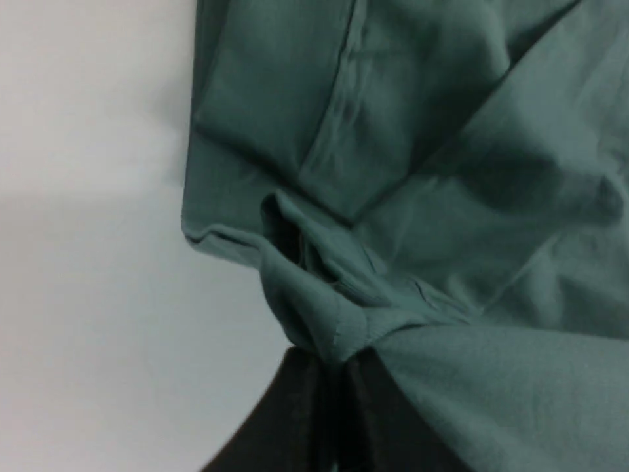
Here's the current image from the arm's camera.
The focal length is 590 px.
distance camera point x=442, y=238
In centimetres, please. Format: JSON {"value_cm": 29}
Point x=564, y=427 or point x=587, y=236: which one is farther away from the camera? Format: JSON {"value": "point x=587, y=236"}
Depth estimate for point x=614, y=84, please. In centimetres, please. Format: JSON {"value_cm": 29}
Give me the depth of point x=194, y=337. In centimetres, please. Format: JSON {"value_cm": 30}
